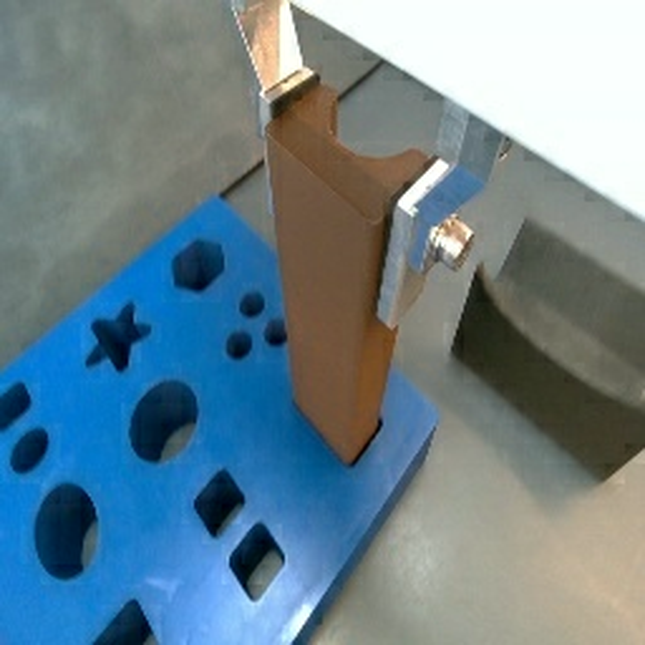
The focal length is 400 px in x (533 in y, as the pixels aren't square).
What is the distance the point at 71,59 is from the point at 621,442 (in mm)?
452

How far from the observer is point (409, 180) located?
0.118 metres

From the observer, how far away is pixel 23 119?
0.309 meters

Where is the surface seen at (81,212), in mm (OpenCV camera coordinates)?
(-199, -72, 335)

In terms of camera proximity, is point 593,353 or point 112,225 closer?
point 593,353

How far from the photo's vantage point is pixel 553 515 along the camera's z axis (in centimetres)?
25.1

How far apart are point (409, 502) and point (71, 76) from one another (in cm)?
36.6

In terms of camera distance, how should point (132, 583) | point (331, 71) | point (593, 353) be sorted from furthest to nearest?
1. point (331, 71)
2. point (593, 353)
3. point (132, 583)

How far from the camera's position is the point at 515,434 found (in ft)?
0.906

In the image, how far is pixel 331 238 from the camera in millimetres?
129

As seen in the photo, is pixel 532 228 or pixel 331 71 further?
pixel 331 71

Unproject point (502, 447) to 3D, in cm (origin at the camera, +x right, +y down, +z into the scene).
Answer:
(13.0, 6.4, 27.3)

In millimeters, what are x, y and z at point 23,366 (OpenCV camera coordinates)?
(-195, 21, 262)

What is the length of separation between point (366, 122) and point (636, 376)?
0.314m

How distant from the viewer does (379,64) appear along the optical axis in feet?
1.662

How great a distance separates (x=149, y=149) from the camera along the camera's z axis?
0.365m

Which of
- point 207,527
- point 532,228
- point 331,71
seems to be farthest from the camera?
point 331,71

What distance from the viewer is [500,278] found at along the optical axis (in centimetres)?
32.9

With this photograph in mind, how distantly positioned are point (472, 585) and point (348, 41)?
44.0cm

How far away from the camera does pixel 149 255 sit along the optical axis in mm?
303

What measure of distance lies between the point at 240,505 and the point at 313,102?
198 millimetres

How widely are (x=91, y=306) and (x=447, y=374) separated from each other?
0.265 metres

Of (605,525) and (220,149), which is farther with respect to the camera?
(220,149)
